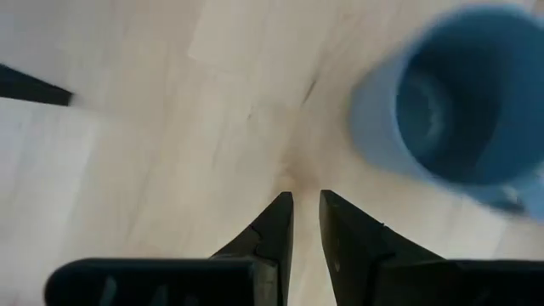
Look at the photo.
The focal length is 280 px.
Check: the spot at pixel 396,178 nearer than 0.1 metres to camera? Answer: nope
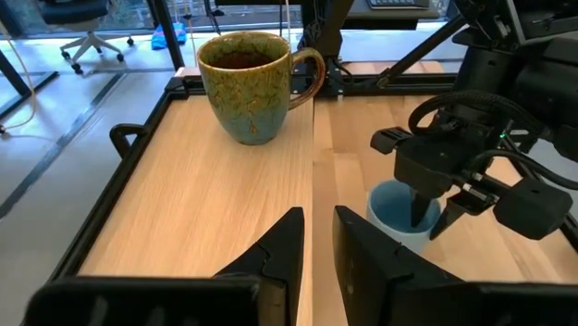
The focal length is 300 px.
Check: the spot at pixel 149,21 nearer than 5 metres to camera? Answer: yep
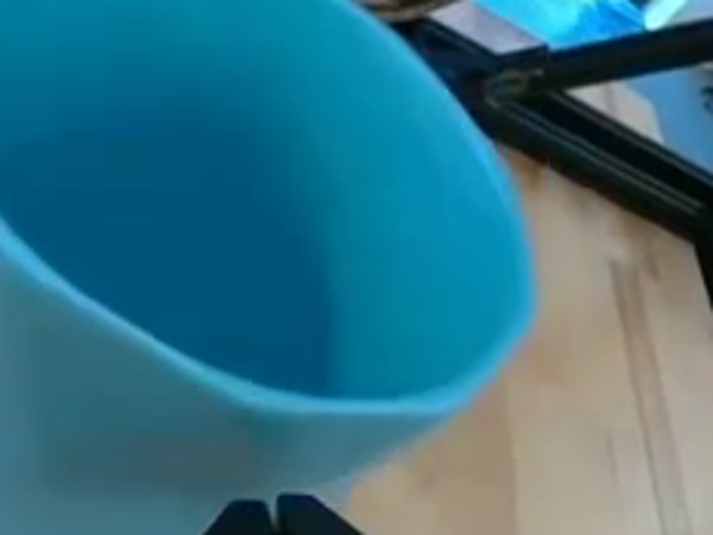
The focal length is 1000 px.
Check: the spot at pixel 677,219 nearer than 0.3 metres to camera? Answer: nope
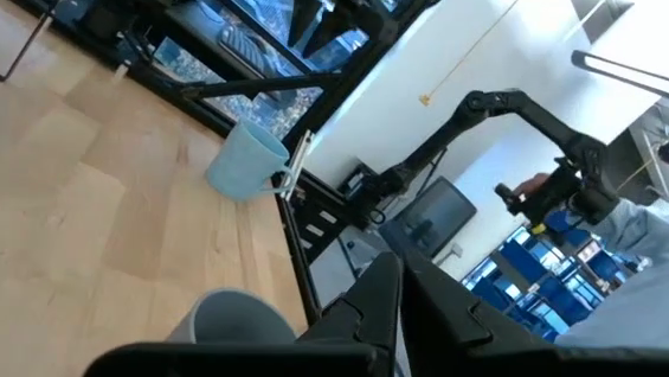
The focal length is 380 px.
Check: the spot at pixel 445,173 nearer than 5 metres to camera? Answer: yep
